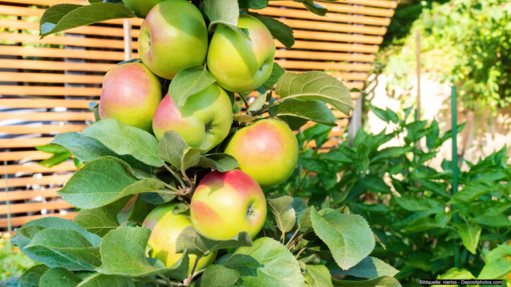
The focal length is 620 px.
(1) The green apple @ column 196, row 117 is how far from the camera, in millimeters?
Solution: Its depth is about 590 millimeters.
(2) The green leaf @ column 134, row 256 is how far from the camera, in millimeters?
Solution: Its depth is about 542 millimeters.
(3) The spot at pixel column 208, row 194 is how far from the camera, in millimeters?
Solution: Its depth is about 581 millimeters.
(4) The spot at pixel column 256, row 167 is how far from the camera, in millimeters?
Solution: Its depth is about 627 millimeters.
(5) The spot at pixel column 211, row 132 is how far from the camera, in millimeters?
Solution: Its depth is about 609 millimeters.
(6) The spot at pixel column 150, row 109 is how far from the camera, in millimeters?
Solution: Its depth is about 625 millimeters.
